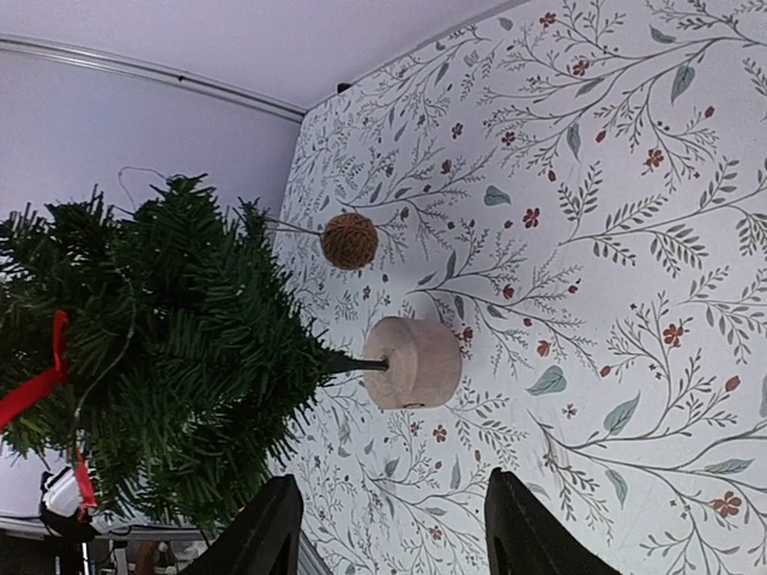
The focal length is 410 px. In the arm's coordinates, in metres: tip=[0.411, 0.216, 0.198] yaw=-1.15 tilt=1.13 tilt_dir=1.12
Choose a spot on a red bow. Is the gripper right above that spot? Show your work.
Red bow: pixel (38, 388)
Spot straight below the gripper: (650, 427)
Error right in the image ≈ -0.112 m
Error up in the image ≈ 0.022 m
Image right, in the arm's axes = (cos(yaw), sin(yaw)) = (cos(-1.15), sin(-1.15)) = (0.408, -0.913)
Image up, in the arm's axes = (-sin(yaw), cos(yaw)) = (0.913, 0.408)
Move = error right * image right + error up * image up = -0.112 * (0.408, -0.913) + 0.022 * (0.913, 0.408) = (-0.026, 0.111) m
Goal = tip + move = (0.411, 0.216) + (-0.026, 0.111) = (0.385, 0.327) m
Distance to move = sqrt((-0.026)^2 + 0.111^2) = 0.114 m
Lined up (within 0.02 m)? 0.114 >= 0.02, so no
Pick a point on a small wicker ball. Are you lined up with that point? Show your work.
Small wicker ball: pixel (350, 236)
Spot straight below the gripper: (650, 427)
Error right in the image ≈ -0.204 m
Error up in the image ≈ 0.179 m
Image right, in the arm's axes = (cos(yaw), sin(yaw)) = (cos(-1.15), sin(-1.15)) = (0.408, -0.913)
Image up, in the arm's axes = (-sin(yaw), cos(yaw)) = (0.913, 0.408)
Move = error right * image right + error up * image up = -0.204 * (0.408, -0.913) + 0.179 * (0.913, 0.408) = (0.080, 0.259) m
Goal = tip + move = (0.411, 0.216) + (0.080, 0.259) = (0.491, 0.475) m
Distance to move = sqrt(0.080^2 + 0.259^2) = 0.271 m
Lined up (within 0.02 m)? 0.271 >= 0.02, so no
